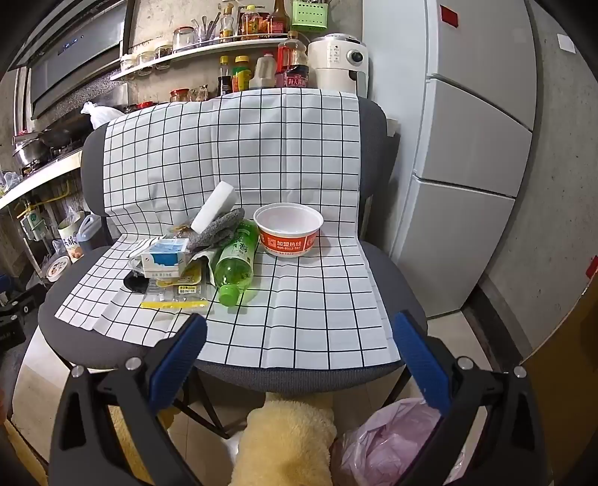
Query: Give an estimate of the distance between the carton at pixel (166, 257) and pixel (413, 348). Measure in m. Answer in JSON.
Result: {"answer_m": 0.339}
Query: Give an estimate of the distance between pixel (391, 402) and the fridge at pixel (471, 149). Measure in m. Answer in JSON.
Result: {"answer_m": 0.652}
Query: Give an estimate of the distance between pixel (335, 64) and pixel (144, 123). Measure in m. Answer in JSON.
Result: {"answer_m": 0.603}
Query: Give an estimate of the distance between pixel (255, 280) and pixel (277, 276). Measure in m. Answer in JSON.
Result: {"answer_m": 0.042}
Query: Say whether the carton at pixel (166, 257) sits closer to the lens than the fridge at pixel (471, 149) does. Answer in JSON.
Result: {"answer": true}
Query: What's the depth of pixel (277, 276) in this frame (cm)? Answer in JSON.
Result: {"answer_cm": 42.8}
